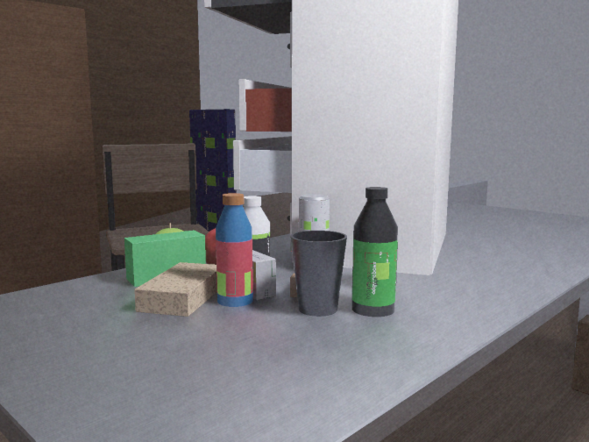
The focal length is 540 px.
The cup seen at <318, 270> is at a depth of 711 mm.
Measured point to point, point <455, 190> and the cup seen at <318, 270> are 2176 mm apart.
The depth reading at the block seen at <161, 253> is 871 mm.
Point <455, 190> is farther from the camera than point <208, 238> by 1800 mm.
